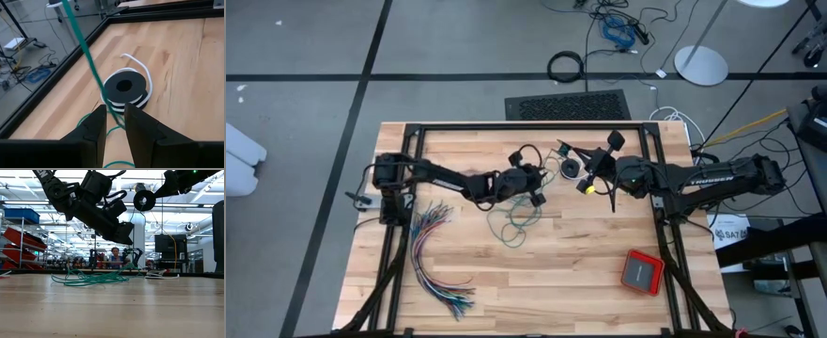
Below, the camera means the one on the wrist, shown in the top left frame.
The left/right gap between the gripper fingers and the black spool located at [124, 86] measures 2.6cm right.
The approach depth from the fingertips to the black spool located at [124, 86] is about 13.5cm.
